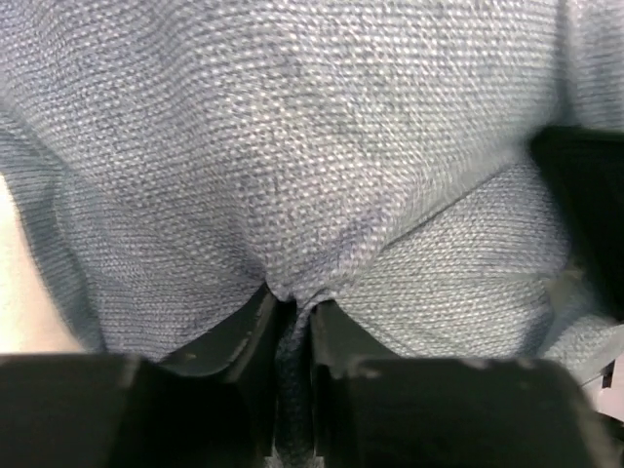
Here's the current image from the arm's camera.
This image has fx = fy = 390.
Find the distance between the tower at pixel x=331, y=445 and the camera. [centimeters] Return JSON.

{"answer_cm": null}

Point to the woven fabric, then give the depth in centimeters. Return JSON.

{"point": [292, 146], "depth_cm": 11.3}

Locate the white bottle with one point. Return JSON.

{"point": null}

